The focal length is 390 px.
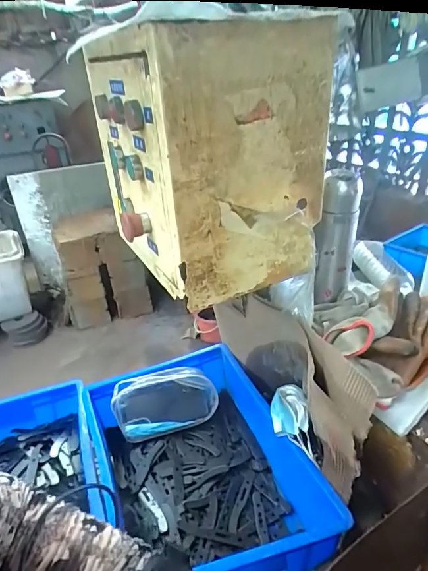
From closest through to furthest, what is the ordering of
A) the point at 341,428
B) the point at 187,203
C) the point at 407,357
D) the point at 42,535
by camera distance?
the point at 42,535
the point at 187,203
the point at 341,428
the point at 407,357

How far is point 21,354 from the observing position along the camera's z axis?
2.21 meters

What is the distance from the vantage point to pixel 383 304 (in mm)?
583

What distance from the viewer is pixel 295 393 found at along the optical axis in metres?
0.63

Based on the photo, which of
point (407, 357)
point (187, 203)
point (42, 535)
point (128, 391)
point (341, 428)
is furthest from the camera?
point (128, 391)

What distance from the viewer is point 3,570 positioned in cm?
25.8

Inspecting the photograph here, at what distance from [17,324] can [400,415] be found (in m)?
2.18

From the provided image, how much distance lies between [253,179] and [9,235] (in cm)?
227.3

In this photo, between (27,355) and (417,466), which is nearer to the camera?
(417,466)

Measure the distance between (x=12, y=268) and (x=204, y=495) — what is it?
72.01 inches

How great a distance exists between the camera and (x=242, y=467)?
27.98 inches

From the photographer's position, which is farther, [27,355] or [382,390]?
[27,355]

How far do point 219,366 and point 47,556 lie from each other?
1.970 feet

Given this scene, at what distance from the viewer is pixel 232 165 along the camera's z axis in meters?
0.42

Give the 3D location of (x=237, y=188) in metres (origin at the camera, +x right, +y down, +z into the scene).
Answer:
(0.026, -0.107, 0.428)

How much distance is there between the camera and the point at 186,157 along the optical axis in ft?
1.26

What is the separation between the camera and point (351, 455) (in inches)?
18.46

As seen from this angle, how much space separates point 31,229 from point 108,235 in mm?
662

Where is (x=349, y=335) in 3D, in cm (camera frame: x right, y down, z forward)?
(19.2, 7.1, 54.6)

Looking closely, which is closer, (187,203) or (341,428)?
(187,203)

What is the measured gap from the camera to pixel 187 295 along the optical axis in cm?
45.6

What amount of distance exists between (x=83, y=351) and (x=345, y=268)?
1.99 m

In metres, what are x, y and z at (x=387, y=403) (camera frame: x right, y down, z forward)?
(0.221, 0.149, 0.490)
